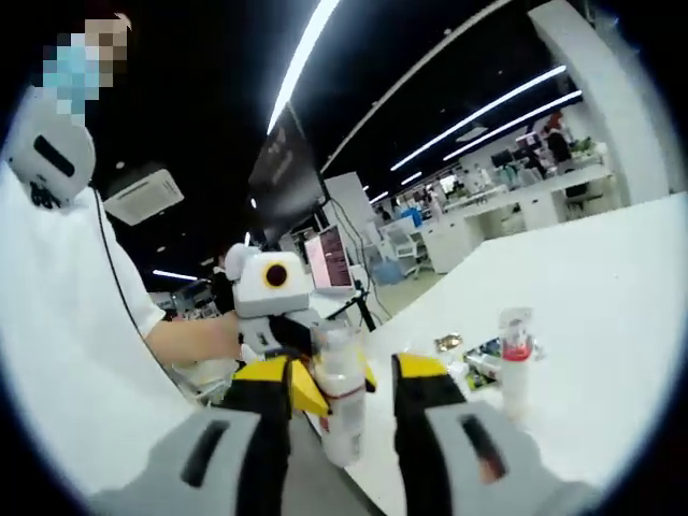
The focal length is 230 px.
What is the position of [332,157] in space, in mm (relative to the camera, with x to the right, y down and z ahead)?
(-175, -1887, 4002)

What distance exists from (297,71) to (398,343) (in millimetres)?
2068

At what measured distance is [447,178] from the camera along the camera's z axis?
5001 mm

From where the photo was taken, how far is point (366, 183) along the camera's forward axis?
216.69 inches

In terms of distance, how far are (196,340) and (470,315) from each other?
61.8cm

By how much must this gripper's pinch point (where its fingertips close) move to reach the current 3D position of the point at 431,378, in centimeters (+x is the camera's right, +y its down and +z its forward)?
(2.3, -0.9, -5.6)

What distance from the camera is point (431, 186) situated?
203.89 inches

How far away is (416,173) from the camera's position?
5518mm

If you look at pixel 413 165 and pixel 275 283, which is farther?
pixel 413 165

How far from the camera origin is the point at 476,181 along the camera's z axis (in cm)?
484.3

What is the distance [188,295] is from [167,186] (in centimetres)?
352.4

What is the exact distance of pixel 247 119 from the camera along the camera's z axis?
76.96 inches

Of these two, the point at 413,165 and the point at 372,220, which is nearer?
the point at 372,220

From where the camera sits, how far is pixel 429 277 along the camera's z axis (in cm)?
320.3

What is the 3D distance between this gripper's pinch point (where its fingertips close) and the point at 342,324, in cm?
1.9

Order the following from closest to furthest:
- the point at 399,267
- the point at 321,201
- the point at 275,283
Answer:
1. the point at 275,283
2. the point at 321,201
3. the point at 399,267

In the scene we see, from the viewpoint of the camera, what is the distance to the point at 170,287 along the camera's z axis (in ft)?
14.892

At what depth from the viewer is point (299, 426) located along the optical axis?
35.6 centimetres

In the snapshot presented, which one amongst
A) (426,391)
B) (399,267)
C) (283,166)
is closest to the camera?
(426,391)

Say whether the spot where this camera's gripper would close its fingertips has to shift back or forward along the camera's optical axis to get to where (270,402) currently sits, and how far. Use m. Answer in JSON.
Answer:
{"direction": "back", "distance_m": 0.063}

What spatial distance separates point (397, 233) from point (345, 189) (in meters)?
2.050

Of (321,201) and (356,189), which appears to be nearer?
(321,201)

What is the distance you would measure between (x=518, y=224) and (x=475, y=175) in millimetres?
2348

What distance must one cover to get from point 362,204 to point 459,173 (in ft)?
9.209

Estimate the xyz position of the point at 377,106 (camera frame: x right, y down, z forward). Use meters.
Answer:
(0.512, -2.130, 2.670)

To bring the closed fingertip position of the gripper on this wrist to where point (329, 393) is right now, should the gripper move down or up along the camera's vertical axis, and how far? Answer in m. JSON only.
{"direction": "down", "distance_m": 0.028}

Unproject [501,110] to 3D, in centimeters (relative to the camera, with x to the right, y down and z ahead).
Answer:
(390.4, -358.4, 357.1)
